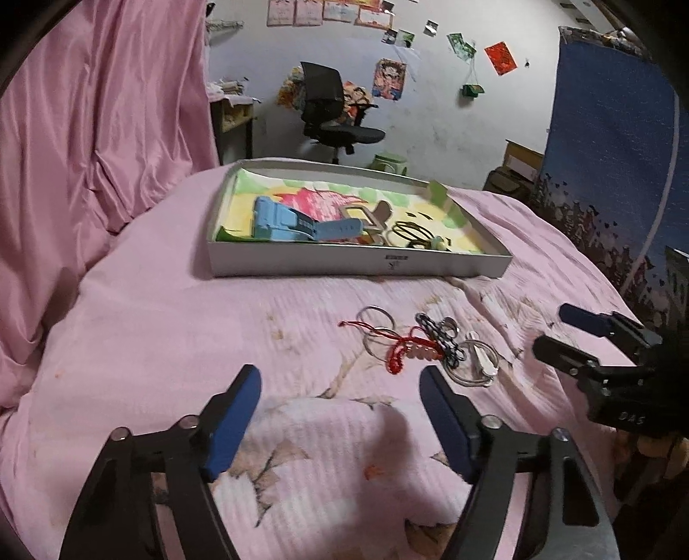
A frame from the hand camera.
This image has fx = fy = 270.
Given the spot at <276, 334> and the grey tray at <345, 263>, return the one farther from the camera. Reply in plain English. The grey tray at <345, 263>.
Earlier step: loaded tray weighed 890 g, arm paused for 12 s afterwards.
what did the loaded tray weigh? The loaded tray weighed 890 g.
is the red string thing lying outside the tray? Yes, the red string is on the cloth in front of the tray.
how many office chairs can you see There is one office chair, at the back of the room.
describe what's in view A grey-sided tray holding a blue strapped item and other small things sits on a pink patterned cloth, with rings and bracelets in front of it, gripper jaws at the edges and an office chair behind.
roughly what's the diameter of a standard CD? A standard CD is 12 cm across.
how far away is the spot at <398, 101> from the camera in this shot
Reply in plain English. I'd estimate 1673 mm.
